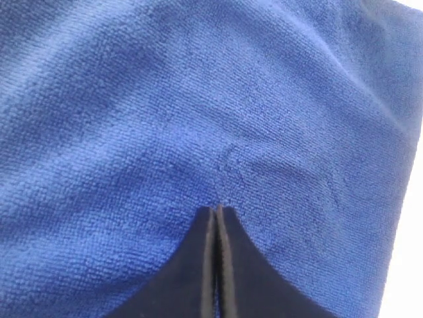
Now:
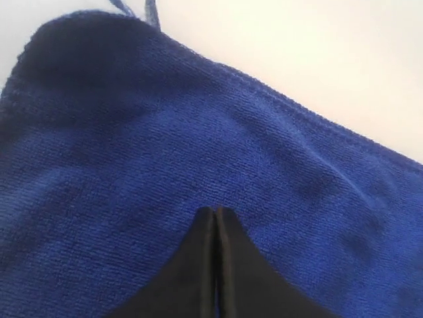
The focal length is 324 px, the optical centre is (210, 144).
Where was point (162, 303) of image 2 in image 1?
on the gripper
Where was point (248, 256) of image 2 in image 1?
on the gripper
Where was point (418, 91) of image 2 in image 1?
out of view
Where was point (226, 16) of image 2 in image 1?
out of view
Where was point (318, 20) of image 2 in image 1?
out of view
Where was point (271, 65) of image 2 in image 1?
out of view
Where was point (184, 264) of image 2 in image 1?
on the gripper
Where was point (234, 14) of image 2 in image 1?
out of view
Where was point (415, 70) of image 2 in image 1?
out of view
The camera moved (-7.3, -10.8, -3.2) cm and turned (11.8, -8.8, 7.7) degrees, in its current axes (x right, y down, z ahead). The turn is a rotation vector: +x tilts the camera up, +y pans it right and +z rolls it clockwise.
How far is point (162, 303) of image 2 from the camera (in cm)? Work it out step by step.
Same point in image 1: it moves with the camera, so can't triangulate
Depth ≈ 6.3 cm
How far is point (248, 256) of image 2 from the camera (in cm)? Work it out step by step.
Same point in image 1: it moves with the camera, so can't triangulate
Depth ≈ 8.3 cm
